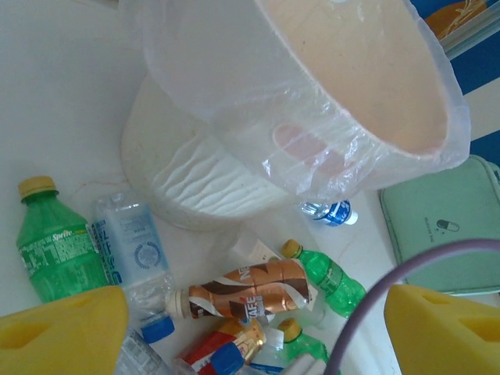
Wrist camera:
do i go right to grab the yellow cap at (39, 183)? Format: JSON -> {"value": false}
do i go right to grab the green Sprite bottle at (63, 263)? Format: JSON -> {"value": false}
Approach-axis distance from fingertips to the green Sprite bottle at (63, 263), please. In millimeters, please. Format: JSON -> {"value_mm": 146}
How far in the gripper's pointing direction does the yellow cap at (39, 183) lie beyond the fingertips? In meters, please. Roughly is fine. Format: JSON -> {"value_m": 0.20}
